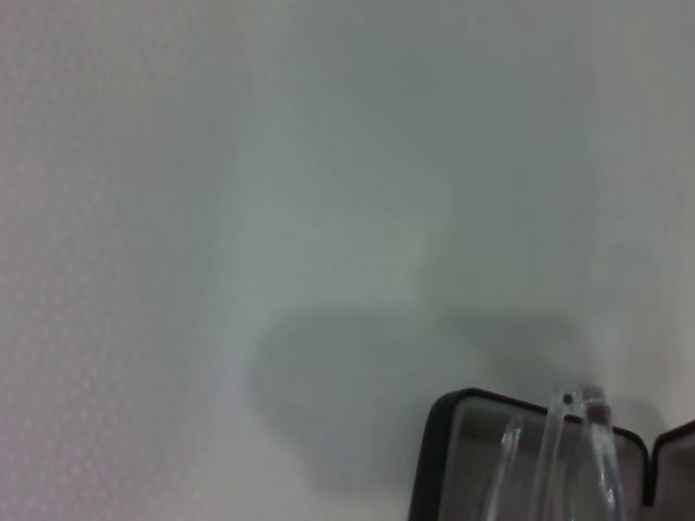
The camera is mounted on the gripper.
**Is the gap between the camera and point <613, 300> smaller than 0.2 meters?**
No

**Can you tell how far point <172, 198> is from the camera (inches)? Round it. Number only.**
8

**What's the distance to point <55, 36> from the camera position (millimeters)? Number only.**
211

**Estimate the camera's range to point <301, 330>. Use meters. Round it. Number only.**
0.21

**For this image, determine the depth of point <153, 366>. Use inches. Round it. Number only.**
8

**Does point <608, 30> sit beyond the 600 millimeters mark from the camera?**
No

